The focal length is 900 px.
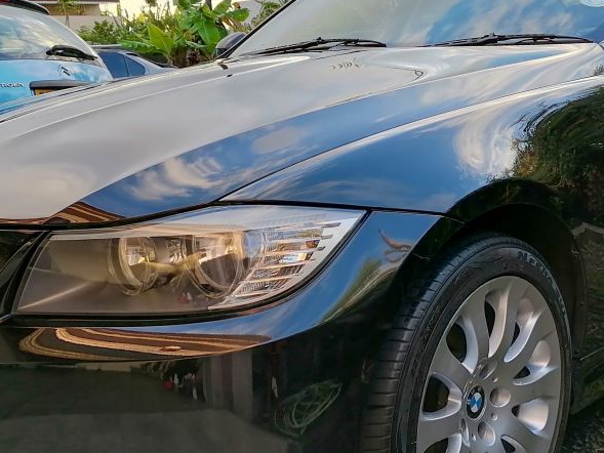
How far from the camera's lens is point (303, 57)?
106 inches

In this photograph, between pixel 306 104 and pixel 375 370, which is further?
pixel 306 104

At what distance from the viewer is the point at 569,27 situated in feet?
8.40

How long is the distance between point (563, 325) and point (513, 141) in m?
0.47

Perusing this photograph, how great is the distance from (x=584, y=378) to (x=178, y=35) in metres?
13.8

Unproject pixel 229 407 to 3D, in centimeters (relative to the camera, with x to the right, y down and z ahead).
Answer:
(-12, 31, 155)

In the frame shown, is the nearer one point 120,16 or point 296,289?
point 296,289

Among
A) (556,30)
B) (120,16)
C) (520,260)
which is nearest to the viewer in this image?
(520,260)

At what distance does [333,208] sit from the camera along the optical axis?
5.49 feet

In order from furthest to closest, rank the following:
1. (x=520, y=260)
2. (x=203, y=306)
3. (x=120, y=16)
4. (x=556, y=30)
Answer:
(x=120, y=16)
(x=556, y=30)
(x=520, y=260)
(x=203, y=306)

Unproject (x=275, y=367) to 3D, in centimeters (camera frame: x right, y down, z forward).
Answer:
(-5, 24, 155)

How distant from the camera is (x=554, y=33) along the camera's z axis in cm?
255

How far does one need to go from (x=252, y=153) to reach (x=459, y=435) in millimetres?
739

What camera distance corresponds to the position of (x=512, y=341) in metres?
2.02

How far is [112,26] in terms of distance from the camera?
22009mm

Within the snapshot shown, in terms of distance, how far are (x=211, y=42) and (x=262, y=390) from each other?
13.8 m

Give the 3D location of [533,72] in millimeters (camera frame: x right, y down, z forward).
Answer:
(589, -392, 2250)

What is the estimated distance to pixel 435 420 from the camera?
1.81 metres

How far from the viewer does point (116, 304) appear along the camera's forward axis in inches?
62.9

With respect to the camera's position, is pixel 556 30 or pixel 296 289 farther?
pixel 556 30

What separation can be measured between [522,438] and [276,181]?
89cm

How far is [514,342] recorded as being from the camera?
6.66 feet

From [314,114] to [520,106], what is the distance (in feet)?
1.72
